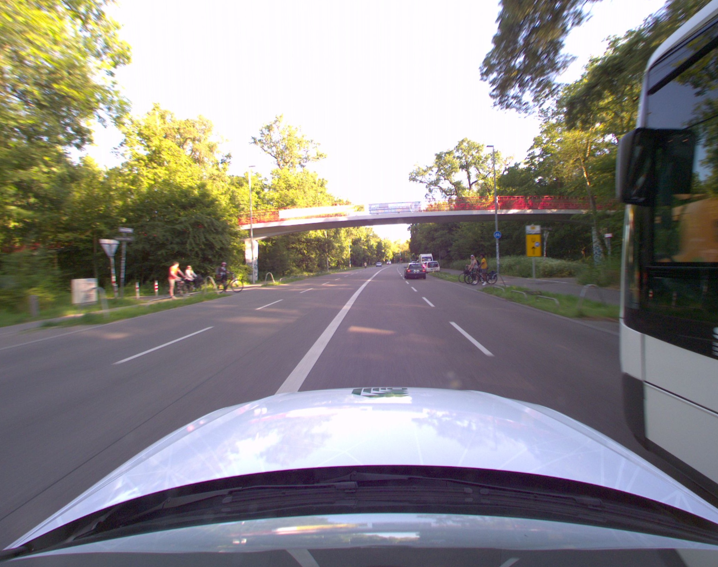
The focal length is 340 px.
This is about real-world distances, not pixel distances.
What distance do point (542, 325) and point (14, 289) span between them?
18.9m

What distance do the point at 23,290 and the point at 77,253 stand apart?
16592 millimetres

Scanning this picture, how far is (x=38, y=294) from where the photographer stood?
48.5 ft

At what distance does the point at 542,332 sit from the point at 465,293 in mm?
8635

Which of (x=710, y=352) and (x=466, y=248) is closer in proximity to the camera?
(x=710, y=352)

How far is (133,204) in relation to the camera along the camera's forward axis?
2499 cm

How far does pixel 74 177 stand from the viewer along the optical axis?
18.9 metres

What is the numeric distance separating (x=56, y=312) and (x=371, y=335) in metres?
12.7

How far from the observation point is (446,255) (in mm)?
62412

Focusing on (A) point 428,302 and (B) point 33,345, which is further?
(A) point 428,302

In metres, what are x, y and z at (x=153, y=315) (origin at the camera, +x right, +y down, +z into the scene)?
(-6.33, 0.94, 11.03)

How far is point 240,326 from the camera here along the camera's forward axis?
28.1 ft

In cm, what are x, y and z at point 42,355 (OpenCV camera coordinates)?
(-549, 122, 634)

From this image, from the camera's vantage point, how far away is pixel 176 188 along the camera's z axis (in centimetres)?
2593

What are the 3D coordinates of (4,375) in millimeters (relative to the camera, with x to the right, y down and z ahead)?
(-5103, 1284, 5311)

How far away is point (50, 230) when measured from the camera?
88.8 feet

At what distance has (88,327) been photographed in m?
9.16

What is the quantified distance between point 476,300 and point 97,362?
11.1 metres

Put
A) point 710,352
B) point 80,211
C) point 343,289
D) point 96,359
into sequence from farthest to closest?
point 80,211 > point 343,289 > point 96,359 > point 710,352

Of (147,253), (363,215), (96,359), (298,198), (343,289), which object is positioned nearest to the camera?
(96,359)

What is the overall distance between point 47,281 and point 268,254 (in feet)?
84.4

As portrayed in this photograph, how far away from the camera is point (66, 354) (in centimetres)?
637

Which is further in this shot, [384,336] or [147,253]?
[147,253]
